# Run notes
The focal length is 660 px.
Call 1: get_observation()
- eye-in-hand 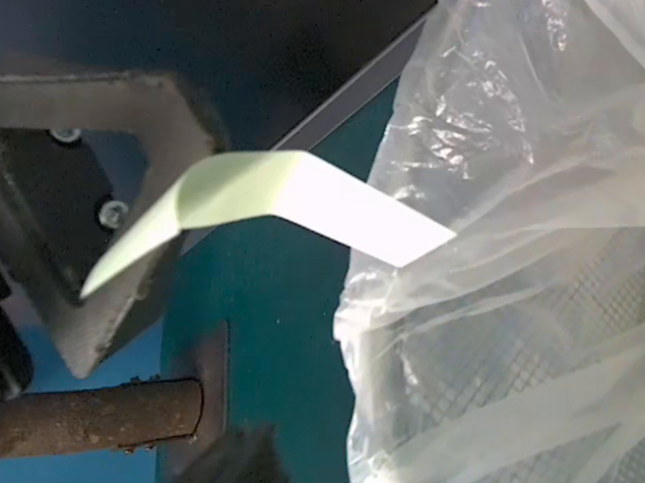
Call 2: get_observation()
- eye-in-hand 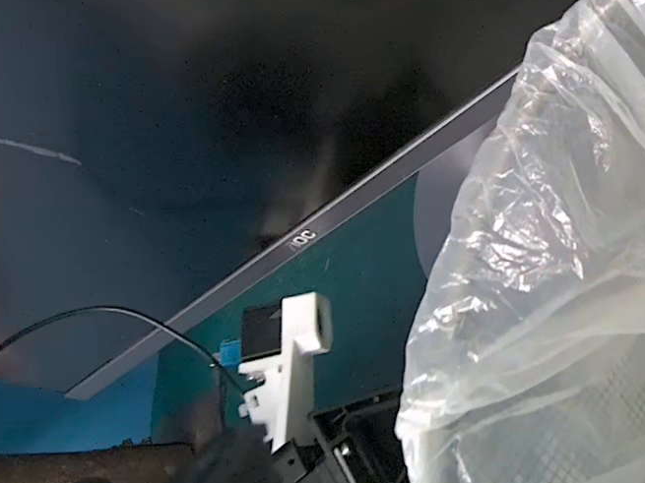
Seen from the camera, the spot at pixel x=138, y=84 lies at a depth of three hundred thirty-one millimetres.
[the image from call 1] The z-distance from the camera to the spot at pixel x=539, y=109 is one hundred sixty-six millimetres.
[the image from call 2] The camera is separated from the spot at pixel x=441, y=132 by three hundred thirty-three millimetres.
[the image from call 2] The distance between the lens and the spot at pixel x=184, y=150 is three hundred seventy millimetres.
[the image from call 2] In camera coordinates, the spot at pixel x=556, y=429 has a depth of two hundred two millimetres.
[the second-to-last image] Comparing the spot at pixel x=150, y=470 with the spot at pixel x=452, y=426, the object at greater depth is the spot at pixel x=150, y=470.
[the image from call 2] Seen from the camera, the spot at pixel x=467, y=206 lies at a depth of two hundred two millimetres.
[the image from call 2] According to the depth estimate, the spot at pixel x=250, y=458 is one hundred eleven millimetres from the camera.
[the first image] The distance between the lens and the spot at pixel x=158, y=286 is one hundred sixty-nine millimetres.
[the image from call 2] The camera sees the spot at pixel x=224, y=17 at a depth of two hundred ninety-one millimetres.
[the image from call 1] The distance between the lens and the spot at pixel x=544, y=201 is one hundred seventy-five millimetres.
